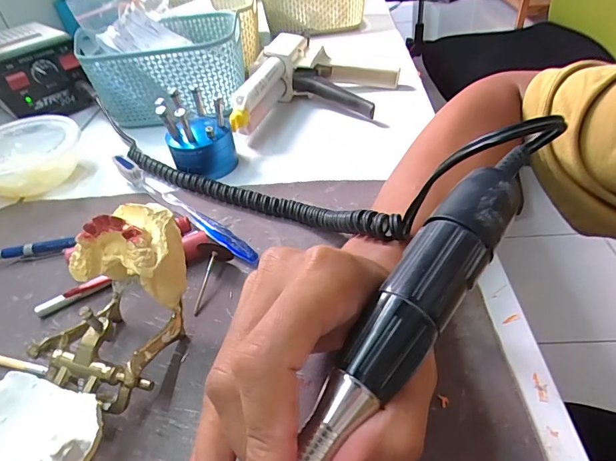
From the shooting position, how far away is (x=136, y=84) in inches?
16.63

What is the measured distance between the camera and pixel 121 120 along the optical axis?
455 mm

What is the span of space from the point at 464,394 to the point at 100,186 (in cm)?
35.5

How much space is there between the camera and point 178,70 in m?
0.412

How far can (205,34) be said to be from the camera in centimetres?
49.7

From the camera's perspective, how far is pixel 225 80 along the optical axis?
16.97 inches

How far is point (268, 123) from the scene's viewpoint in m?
0.484

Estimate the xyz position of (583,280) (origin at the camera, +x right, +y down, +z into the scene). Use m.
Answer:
(0.718, 0.131, 1.069)

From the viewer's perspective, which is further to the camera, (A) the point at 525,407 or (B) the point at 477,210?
(A) the point at 525,407

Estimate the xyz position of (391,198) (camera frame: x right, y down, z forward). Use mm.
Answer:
(54, -21, 265)

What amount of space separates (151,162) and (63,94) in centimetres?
20.9

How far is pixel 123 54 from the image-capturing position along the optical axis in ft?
1.314

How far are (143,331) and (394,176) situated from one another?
191 millimetres

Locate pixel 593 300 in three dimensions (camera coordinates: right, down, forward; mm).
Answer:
(747, 183, 1076)

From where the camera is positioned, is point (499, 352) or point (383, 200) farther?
point (383, 200)

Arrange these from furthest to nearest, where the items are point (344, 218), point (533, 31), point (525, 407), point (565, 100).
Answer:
1. point (533, 31)
2. point (565, 100)
3. point (344, 218)
4. point (525, 407)

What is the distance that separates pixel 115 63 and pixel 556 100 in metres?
0.392

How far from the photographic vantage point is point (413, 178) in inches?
10.42

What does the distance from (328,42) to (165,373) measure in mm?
584

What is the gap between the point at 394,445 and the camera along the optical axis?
129 mm

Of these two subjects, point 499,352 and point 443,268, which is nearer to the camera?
point 443,268

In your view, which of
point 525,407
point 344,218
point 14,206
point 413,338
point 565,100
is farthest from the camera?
point 14,206

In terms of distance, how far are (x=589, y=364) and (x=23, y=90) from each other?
1.245 m
